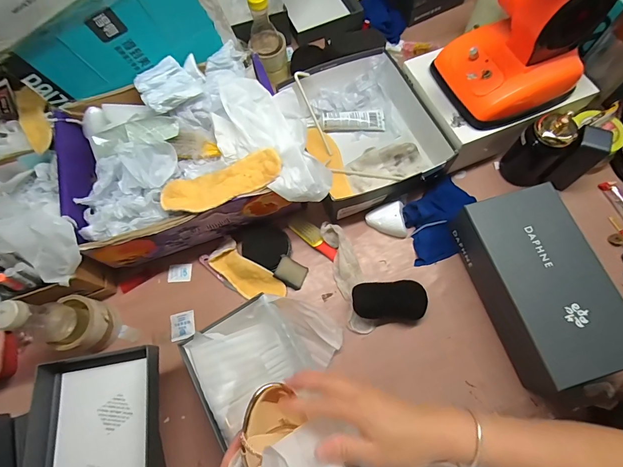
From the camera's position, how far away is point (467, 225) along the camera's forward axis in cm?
59.4

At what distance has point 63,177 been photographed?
592mm

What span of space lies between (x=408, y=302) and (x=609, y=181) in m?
0.483

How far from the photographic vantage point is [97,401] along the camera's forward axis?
1.654 ft

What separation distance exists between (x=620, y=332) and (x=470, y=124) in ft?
1.288

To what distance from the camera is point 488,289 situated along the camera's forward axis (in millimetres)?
582

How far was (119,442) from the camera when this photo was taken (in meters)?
0.477

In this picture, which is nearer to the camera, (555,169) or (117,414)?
(117,414)

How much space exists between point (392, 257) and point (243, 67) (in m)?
0.466

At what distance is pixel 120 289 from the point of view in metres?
0.665

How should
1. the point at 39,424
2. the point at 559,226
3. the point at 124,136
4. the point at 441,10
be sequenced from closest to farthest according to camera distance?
the point at 39,424
the point at 559,226
the point at 124,136
the point at 441,10

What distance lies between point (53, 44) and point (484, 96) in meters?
0.729

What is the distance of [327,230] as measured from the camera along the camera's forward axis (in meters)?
0.654

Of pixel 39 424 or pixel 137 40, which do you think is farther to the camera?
pixel 137 40

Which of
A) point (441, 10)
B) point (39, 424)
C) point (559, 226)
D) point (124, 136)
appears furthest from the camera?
point (441, 10)

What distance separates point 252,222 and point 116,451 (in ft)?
1.323

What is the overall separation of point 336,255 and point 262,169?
21.6cm

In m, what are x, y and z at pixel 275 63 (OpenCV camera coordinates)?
(-0.083, -0.394, 0.790)

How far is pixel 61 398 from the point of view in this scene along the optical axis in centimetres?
50.4

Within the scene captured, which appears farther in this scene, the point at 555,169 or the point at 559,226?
the point at 555,169

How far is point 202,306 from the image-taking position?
642 millimetres

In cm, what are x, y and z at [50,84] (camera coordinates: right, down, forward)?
(-46.9, -26.8, 60.7)

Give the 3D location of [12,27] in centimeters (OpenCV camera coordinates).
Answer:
(-43.7, -30.1, 49.5)
